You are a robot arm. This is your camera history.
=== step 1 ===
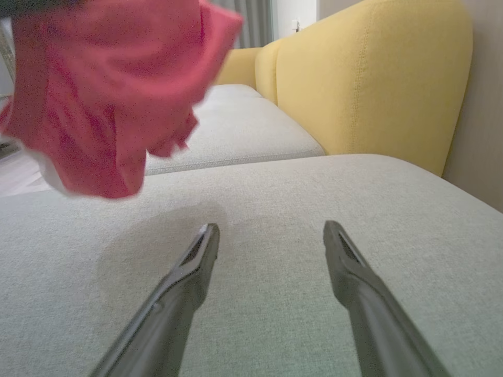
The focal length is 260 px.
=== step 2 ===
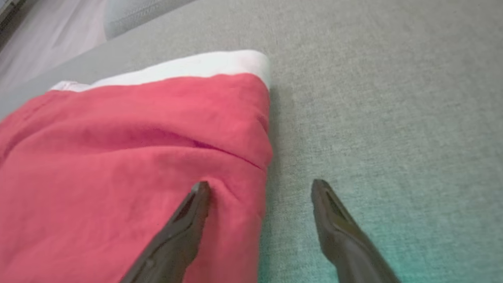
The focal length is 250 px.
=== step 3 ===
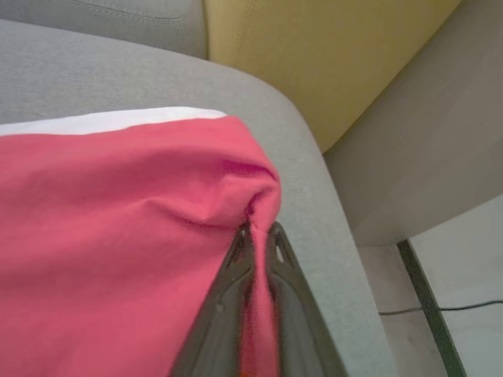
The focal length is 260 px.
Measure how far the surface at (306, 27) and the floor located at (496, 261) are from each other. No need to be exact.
I get 62 centimeters.
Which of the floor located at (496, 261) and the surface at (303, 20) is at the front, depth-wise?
The surface at (303, 20) is the nearer one.
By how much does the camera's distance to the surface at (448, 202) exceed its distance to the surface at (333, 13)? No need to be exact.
The surface at (448, 202) sits 16 centimeters further back.
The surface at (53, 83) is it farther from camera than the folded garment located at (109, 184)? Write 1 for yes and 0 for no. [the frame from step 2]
1
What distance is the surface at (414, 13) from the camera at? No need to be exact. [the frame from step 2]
The depth is 16 centimeters.
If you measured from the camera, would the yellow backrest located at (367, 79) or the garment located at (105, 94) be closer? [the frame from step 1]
Going with the garment.
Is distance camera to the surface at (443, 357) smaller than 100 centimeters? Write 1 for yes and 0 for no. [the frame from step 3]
1
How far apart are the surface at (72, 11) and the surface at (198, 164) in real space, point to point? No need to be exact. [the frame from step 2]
Close to 228 centimeters.
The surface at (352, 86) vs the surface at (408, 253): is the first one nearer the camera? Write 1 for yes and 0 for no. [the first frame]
0
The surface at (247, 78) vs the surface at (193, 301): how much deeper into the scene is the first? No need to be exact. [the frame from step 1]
The surface at (247, 78) is 266 centimeters farther back.
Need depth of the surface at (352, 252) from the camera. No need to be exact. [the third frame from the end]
About 9 centimeters.
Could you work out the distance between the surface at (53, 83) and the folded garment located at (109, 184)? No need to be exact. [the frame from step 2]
Around 26 centimeters, point to point.
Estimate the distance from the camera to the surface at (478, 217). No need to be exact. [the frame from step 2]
About 9 centimeters.
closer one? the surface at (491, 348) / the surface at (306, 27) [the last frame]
That's the surface at (306, 27).
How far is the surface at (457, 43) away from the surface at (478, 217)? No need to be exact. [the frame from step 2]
About 10 centimeters.
